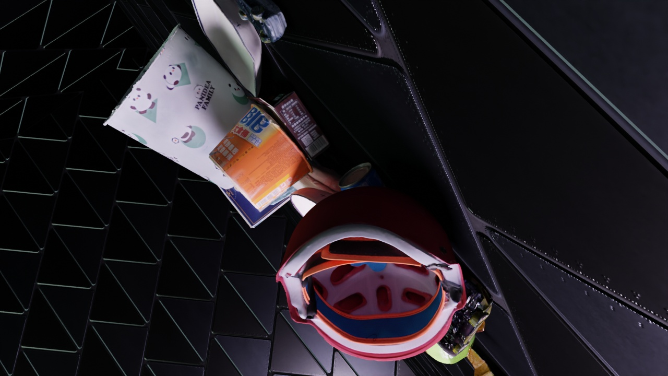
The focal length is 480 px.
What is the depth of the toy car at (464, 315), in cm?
64.9
